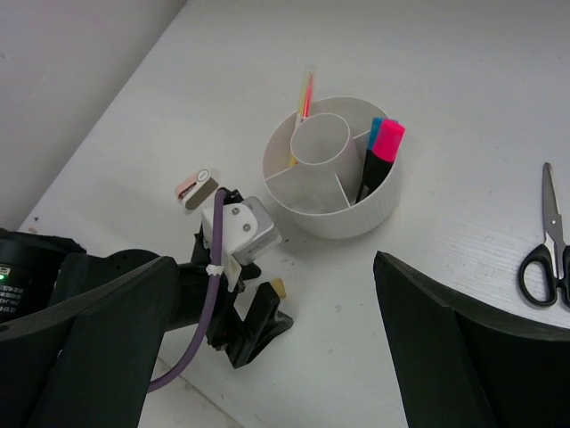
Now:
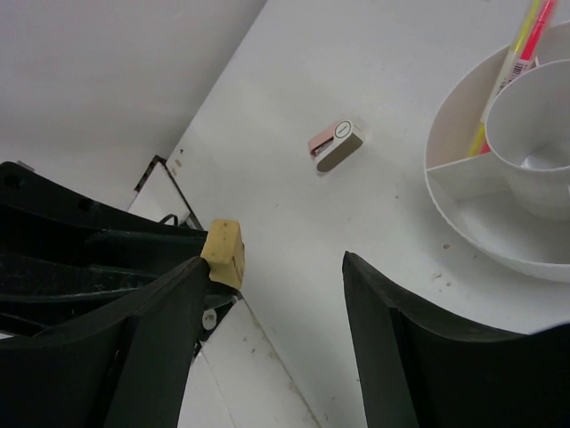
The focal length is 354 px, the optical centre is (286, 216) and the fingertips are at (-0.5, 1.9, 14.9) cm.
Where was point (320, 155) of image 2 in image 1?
[186, 197]
